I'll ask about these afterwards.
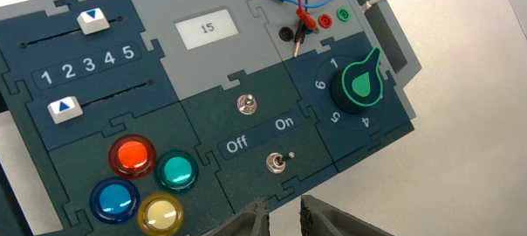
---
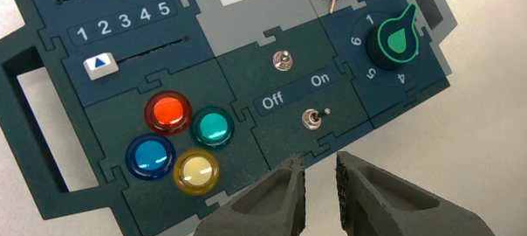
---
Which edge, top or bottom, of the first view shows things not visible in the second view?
Top.
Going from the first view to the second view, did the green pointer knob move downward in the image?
No.
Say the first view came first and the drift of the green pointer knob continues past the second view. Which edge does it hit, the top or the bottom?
The top.
